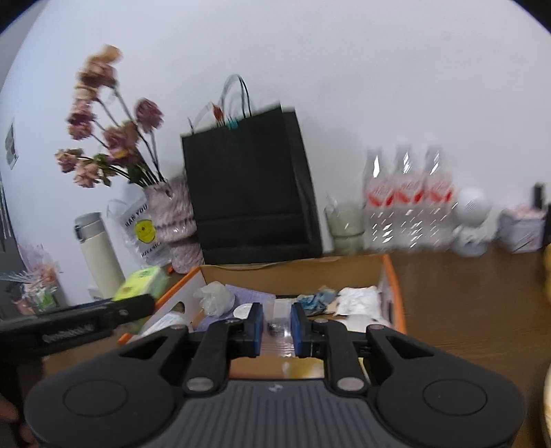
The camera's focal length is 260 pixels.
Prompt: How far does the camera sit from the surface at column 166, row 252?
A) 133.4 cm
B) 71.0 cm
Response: B

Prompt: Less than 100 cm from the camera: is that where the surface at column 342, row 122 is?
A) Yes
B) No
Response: A

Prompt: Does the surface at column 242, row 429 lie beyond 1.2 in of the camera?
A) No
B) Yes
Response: B

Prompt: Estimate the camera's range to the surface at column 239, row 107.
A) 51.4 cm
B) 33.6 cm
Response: A

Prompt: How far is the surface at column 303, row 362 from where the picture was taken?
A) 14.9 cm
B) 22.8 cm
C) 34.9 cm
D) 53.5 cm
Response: B

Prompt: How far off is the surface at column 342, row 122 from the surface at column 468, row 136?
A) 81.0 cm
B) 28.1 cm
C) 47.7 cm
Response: B

